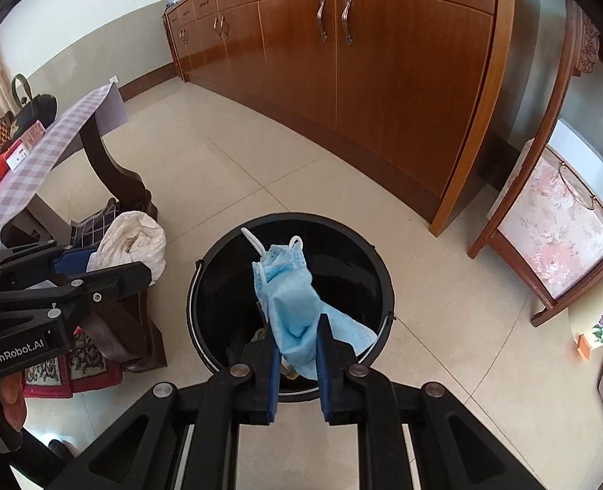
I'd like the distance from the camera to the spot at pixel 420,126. 47.5 cm from the camera.
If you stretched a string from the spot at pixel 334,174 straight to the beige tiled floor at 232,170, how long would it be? Just about 34.5 cm.
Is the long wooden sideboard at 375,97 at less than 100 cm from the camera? yes
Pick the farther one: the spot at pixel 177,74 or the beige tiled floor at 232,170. The spot at pixel 177,74, it's more distant.
